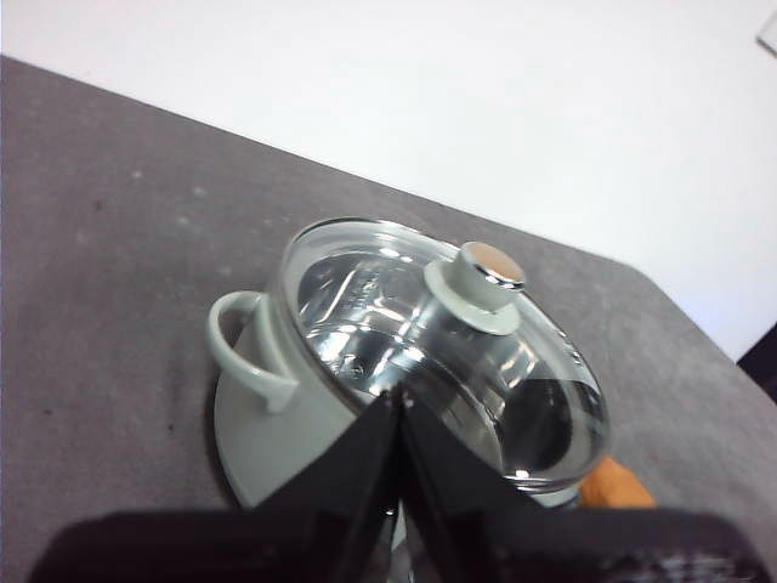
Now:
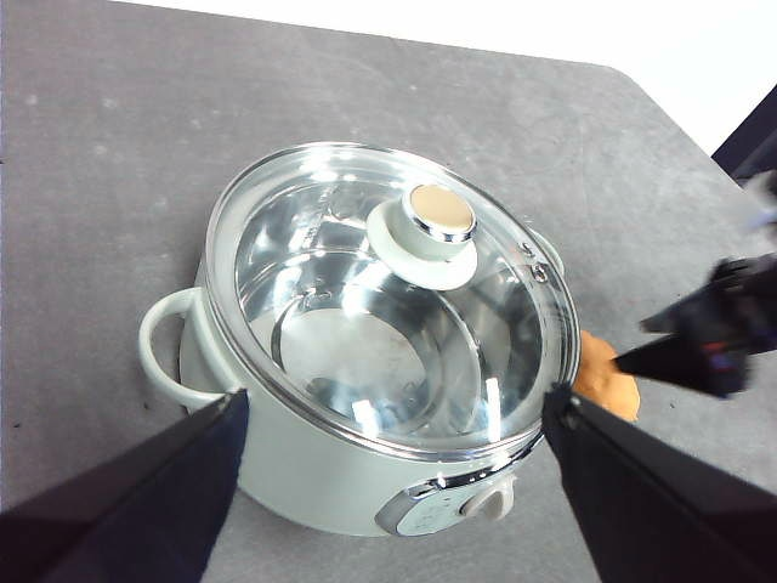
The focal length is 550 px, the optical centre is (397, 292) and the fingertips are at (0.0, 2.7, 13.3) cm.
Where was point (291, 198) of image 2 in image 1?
[354, 263]
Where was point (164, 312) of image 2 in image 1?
[232, 305]
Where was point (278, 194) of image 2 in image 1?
[345, 255]
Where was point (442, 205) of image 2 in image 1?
[496, 260]
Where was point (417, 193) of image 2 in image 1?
[476, 247]
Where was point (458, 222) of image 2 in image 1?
[508, 275]
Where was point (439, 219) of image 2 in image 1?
[493, 268]
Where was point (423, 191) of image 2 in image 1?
[480, 247]
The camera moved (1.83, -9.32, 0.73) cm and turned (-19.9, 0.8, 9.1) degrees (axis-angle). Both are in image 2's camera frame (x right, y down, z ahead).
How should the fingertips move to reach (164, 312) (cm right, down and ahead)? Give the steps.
Match in image 1: (232, 305)
Lens distortion: small
Corrected for the turn = (232, 305) rotated by (19.9, -0.8, -9.1) degrees = (204, 137)
Shift in y = 137 − 312 = -175 px
Pixels from centre = 137 − 292 = -155 px
Depth = (focal length × move down − pixels from centre × move ahead) ÷ shift = (550 × (-9.32) − (-155) × 0.73) ÷ (-175) = (-5126 − (-113.15)) ÷ (-175) = -5012.85 ÷ (-175) = 28.6 cm
Right of the camera = (x − centre x) × depth ÷ focal length = (164 − 397) × 28.6 ÷ 550 = -12.1 cm
Down from the camera = (y − centre y) × depth ÷ focal length = (312 − 292) × 28.6 ÷ 550 = 1.0 cm
From the fingertips = (right, down, depth) − fingertips = (-12.1, 1.0, 28.6) − (0.0, 2.7, 13.3) = (-12.1, -1.7, 15.3) cm
Between the fingers? no
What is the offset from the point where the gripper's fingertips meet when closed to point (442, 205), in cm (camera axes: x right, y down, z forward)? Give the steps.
Match in image 1: (496, 260)
Lens distortion: small
Corrected for the turn = (496, 260) rotated by (19.9, -0.8, -9.1) degrees = (474, 40)
Shift in y = 40 − 205 = -165 px
Pixels from centre = 40 − 292 = -252 px
Depth = (focal length × move down − pixels from centre × move ahead) ÷ shift = (550 × (-9.32) − (-252) × 0.73) ÷ (-165) = (-5126 − (-183.96)) ÷ (-165) = -4942.04 ÷ (-165) = 30.0 cm
Right of the camera = (x − centre x) × depth ÷ focal length = (442 − 397) × 30.0 ÷ 550 = 2.5 cm
Down from the camera = (y − centre y) × depth ÷ focal length = (205 − 292) × 30.0 ÷ 550 = -4.7 cm
From the fingertips = (right, down, depth) − fingertips = (2.5, -4.7, 30.0) − (0.0, 2.7, 13.3) = (2.5, -7.4, 16.7) cm
Between the fingers? no
